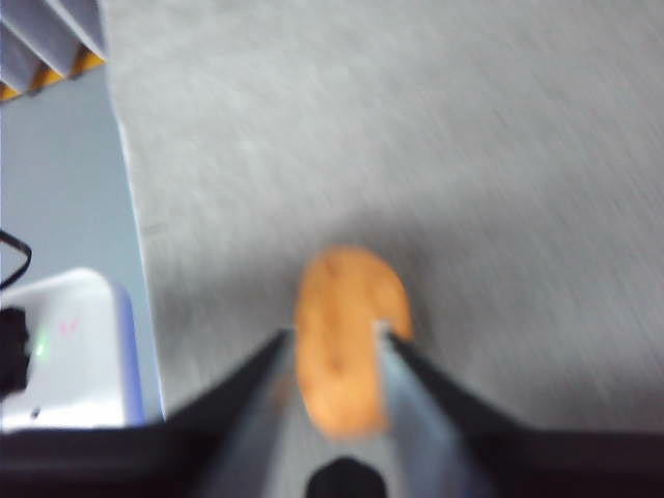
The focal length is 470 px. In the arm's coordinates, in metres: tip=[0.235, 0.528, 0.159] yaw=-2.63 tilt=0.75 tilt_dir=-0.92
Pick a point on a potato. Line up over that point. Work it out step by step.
Potato: at (349, 338)
Spot straight below the gripper: (361, 374)
Offset right in the picture ≈ -0.005 m
Offset up in the picture ≈ 0.015 m
Picture right, in the arm's axes = (cos(yaw), sin(yaw)) = (cos(-2.63), sin(-2.63)) = (-0.872, -0.490)
Picture up, in the arm's axes = (-sin(yaw), cos(yaw)) = (0.490, -0.872)
Move = offset right × picture right + offset up × picture up = -0.005 × (-0.872, -0.490) + 0.015 × (0.490, -0.872) = (0.012, -0.011) m
Target = tip + move = (0.235, 0.528) + (0.012, -0.011) = (0.247, 0.517) m
Length of the move = √(0.012² + (-0.011)²) = 0.016 m
Lined up to begin with (within 0.02 m)? 0.016 < 0.02, so yes
